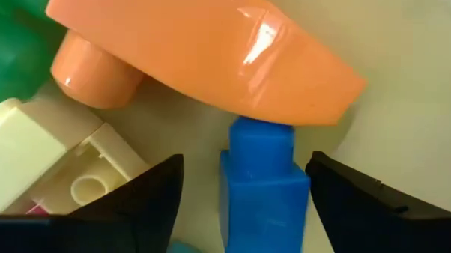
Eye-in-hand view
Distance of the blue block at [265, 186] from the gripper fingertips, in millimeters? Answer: 24
